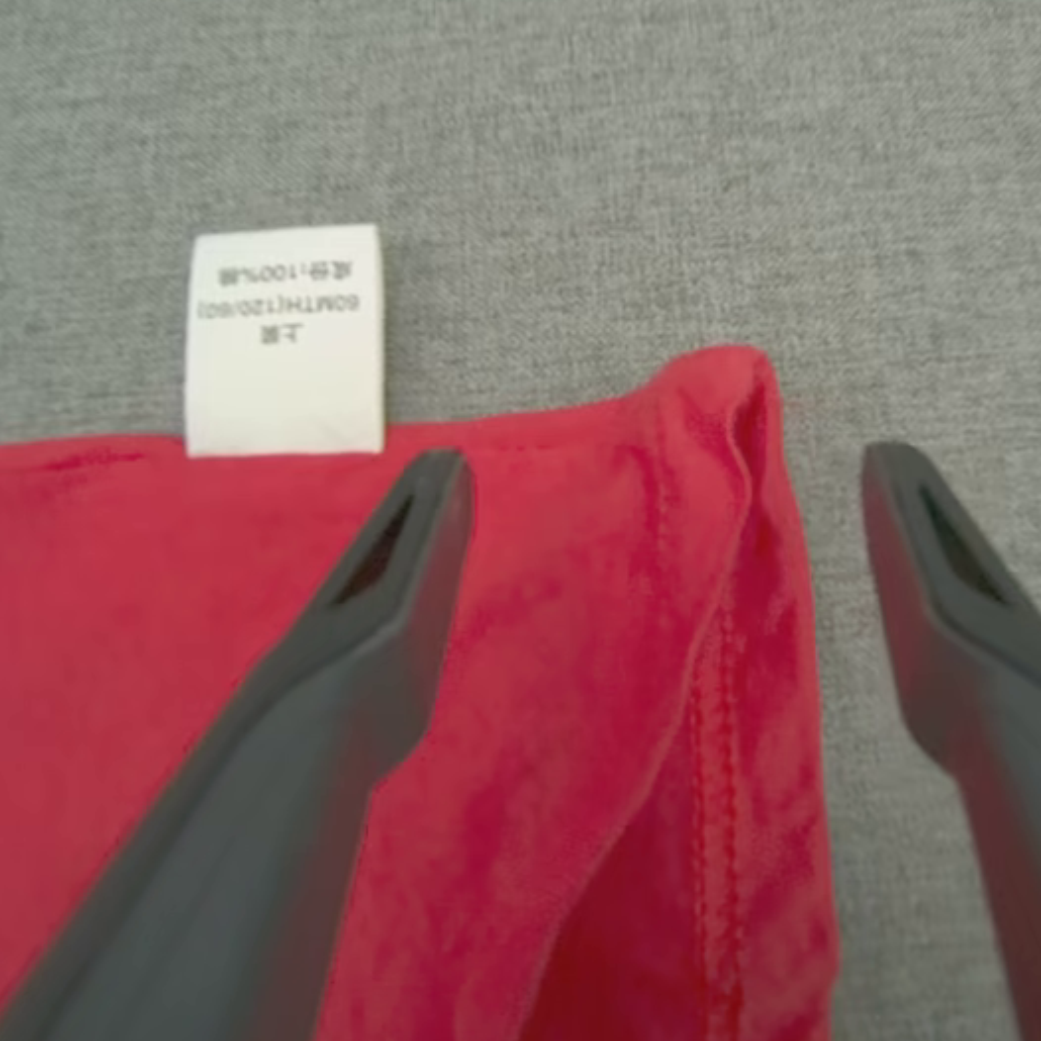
required jaw opening for the white care label @ (285, 351) ... 2.6 centimeters
